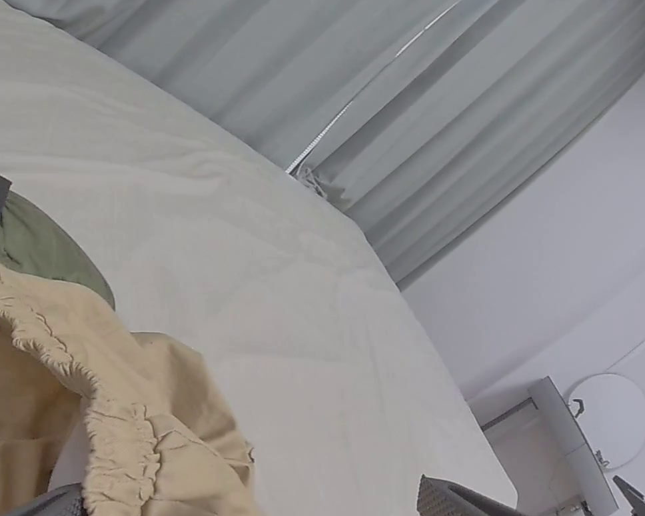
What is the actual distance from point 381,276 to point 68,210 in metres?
1.243

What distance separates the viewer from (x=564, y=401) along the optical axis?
2.130m

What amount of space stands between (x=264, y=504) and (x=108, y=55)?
118.1cm

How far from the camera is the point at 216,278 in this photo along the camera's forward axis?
0.460 meters

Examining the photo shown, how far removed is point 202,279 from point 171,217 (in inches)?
4.60

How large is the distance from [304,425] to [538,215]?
2.341 meters

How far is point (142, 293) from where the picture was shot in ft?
1.074

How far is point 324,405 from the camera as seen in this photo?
457 millimetres

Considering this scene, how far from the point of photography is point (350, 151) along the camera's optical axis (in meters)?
1.528

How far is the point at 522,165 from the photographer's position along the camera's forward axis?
6.684ft

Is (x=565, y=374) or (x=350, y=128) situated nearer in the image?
(x=350, y=128)

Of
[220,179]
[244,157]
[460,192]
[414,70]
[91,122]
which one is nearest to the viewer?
[91,122]

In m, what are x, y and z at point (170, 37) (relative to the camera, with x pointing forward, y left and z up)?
(0.918, 0.426, 0.695)

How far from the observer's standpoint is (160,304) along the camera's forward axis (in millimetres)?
340

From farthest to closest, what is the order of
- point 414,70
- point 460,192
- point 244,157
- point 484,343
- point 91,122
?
point 484,343 > point 460,192 > point 414,70 > point 244,157 > point 91,122

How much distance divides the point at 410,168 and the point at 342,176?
0.407m

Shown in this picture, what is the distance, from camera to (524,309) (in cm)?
218.7

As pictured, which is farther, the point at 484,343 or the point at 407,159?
the point at 484,343

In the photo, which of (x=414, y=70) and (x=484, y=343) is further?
(x=484, y=343)

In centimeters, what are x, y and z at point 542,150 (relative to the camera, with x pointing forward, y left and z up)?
(200.8, -137.2, 68.9)

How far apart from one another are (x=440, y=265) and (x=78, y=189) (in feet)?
7.604

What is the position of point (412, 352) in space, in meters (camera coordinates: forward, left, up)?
(1.036, -0.282, -0.279)

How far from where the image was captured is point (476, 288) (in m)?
2.297
